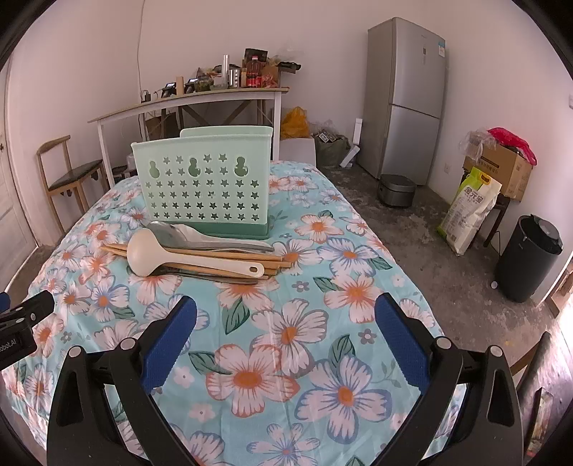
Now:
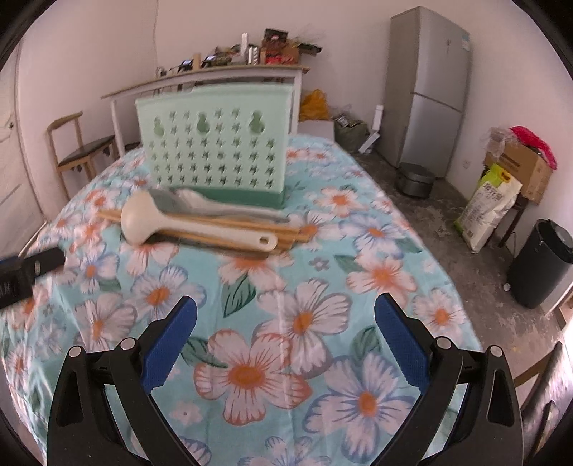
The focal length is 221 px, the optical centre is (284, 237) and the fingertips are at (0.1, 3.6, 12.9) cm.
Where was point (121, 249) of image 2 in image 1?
[130, 281]
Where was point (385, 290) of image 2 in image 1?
[357, 304]
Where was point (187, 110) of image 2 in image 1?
[179, 155]
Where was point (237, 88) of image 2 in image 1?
[223, 135]
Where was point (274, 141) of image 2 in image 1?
[257, 182]
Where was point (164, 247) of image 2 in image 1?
[168, 278]
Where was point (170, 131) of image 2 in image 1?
[164, 173]
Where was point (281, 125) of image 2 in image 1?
[262, 168]
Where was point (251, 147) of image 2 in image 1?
[238, 187]
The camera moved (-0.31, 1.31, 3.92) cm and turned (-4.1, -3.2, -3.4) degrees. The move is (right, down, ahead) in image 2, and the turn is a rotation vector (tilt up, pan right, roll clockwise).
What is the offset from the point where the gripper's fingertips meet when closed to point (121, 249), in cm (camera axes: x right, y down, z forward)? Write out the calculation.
Same point in image 1: (130, 281)
Lens distortion: noticeable, but triangulation still works here
With the camera's turn undone = (130, 281) rotated by (4.1, 3.2, 3.4) degrees = (147, 255)
Disparity in x = 147 - 121 = 26 px
Pixels from centre = 147 - 284 = -137 px
Depth = (focal length × move right - pixels from centre × move ahead) / disparity = (221 × (-0.31) - (-137) × 3.92) / 26 = (-68.51 - (-537.04)) / 26 = 468.53 / 26 = 18.0 cm
Right of the camera ≈ -16.5 cm
Down from the camera ≈ 1.2 cm
From the fingertips = (right, down, depth) - fingertips = (-16.5, 1.2, 18.0) - (0.1, 3.6, 12.9) = (-16.6, -2.4, 5.1) cm
If I closed now, would that point be between the fingertips? no
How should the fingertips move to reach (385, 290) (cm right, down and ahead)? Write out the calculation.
Same point in image 1: (357, 304)
Lens distortion: too large to triangulate
Estimated depth ≈ 17.3 cm
Right of the camera ≈ 8.8 cm
Down from the camera ≈ 4.6 cm
From the fingertips = (right, down, depth) - fingertips = (8.8, 4.6, 17.3) - (0.1, 3.6, 12.9) = (8.7, 1.0, 4.4) cm
If I closed now, would that point be between the fingertips? no
